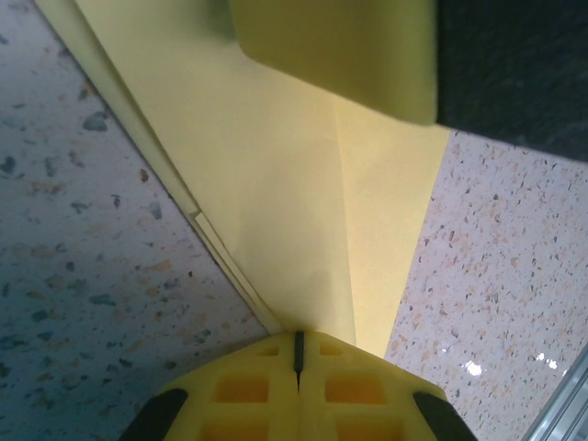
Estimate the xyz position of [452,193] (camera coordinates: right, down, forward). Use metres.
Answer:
(0.052, -0.009, 0.116)

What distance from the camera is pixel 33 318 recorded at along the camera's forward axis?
0.203 ft

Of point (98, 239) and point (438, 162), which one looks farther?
point (438, 162)

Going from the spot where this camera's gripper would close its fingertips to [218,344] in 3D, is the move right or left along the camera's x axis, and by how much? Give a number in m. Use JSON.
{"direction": "left", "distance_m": 0.019}

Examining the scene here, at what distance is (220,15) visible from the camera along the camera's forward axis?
6.6cm

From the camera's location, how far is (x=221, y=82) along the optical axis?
2.72 inches

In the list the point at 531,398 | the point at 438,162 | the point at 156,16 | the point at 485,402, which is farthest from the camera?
the point at 531,398

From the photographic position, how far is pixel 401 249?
10.8cm

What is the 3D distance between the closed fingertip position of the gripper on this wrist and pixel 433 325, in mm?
58

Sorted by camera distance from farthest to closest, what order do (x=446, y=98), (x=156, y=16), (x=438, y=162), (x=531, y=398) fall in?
(x=531, y=398)
(x=438, y=162)
(x=156, y=16)
(x=446, y=98)

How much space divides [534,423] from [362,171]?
0.642 ft

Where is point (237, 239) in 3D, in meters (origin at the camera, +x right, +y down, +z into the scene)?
(-0.012, 0.004, 0.079)

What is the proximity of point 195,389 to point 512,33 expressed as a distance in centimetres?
6.8

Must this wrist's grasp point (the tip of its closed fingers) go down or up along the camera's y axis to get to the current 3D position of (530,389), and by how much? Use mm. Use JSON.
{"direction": "down", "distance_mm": 53}

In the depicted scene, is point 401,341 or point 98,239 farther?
point 401,341

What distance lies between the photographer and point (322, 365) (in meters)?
0.072

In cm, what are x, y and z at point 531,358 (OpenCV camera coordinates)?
(11.7, 6.9, 17.5)

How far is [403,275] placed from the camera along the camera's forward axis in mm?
111

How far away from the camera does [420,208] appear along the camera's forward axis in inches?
4.29

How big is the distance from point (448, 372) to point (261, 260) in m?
0.100

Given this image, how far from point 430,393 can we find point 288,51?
0.060 meters

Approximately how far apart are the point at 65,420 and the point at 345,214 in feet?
0.243

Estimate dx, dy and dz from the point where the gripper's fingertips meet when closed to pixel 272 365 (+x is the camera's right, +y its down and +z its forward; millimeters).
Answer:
(-6, -5, -21)

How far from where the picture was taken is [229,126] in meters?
0.072

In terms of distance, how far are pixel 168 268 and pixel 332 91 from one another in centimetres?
4.9

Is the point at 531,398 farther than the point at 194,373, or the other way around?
the point at 531,398

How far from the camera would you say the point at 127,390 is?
7.3 cm
